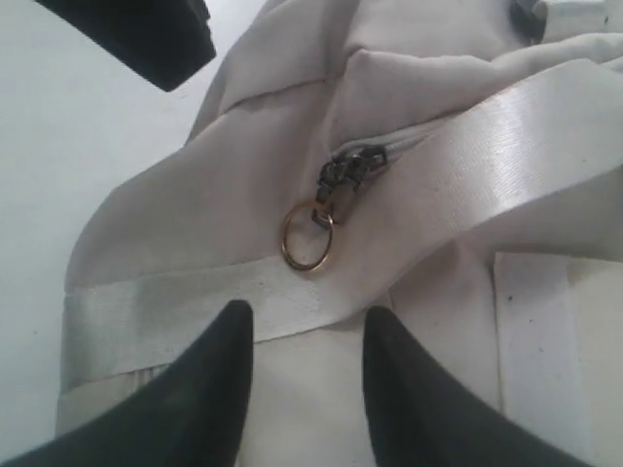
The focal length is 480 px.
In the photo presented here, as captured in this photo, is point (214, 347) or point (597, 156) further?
point (597, 156)

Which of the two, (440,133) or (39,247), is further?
(39,247)

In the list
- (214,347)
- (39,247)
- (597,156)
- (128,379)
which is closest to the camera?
(214,347)

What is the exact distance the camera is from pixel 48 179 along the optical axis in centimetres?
31.3

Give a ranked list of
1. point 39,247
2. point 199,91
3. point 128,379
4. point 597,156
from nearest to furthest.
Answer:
point 597,156 < point 128,379 < point 39,247 < point 199,91

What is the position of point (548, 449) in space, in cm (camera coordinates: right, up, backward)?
(3.2, -3.2, -6.5)

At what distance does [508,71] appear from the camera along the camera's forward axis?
0.163 m

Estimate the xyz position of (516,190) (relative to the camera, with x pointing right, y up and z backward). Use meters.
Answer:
(0.064, 0.007, -0.150)

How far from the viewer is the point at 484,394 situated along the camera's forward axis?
0.175 m

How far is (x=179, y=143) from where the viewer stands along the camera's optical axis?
33.6 centimetres

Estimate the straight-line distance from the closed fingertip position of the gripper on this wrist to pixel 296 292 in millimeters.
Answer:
75

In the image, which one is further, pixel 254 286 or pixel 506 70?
pixel 254 286

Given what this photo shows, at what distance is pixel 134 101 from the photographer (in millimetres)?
353

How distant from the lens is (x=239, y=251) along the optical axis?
0.198m

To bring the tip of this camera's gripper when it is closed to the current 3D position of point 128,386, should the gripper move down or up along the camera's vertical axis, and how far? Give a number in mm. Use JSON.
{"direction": "down", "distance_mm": 34}

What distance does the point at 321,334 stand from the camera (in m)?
0.192

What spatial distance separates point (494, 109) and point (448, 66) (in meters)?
0.021

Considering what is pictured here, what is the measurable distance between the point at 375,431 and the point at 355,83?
11.1 centimetres

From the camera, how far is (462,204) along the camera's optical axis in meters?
0.156

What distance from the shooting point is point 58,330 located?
0.867ft

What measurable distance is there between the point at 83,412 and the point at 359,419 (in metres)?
0.104

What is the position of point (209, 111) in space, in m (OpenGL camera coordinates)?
(-0.041, 0.041, -0.196)

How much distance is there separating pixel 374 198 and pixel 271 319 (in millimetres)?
63

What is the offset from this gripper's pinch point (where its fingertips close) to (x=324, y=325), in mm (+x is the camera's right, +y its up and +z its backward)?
(6, -13, -71)

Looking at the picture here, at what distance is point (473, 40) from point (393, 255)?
0.085 m

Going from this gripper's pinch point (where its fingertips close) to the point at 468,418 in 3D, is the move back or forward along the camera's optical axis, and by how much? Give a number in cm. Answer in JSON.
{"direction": "back", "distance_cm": 4.8}

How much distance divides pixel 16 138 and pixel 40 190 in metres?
0.049
